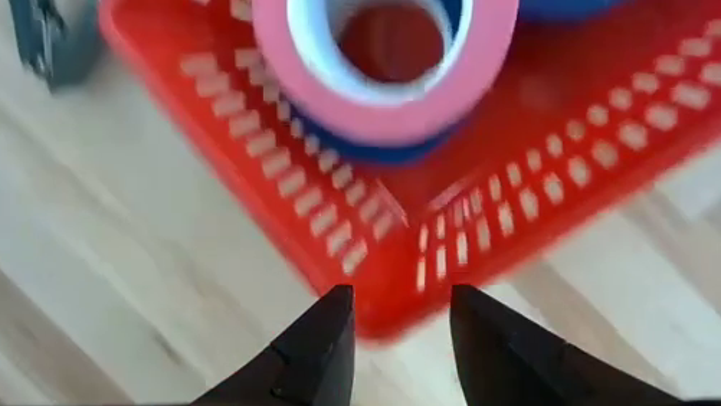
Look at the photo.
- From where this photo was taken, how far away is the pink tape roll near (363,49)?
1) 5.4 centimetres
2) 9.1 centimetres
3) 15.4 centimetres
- 3
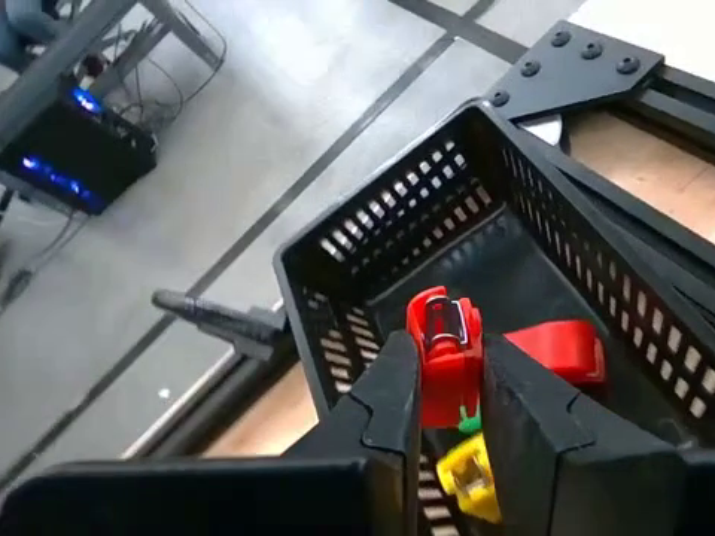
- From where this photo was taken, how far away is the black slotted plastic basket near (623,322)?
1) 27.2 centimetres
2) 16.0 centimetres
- 2
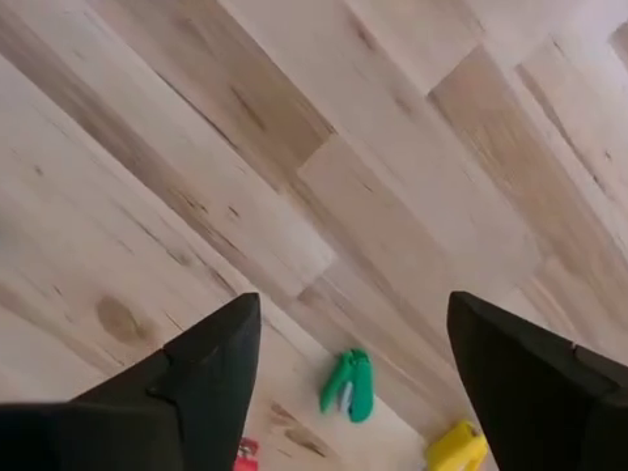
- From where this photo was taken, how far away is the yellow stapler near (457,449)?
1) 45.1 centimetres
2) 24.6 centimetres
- 2
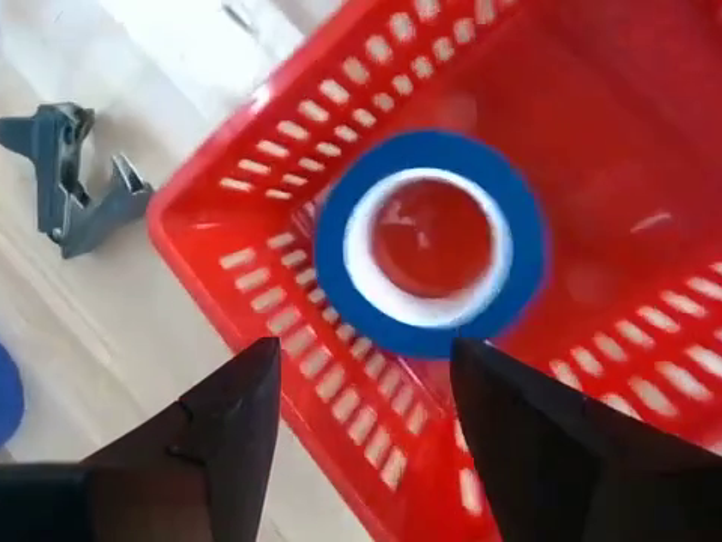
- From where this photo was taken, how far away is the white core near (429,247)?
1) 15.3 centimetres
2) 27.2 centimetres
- 1
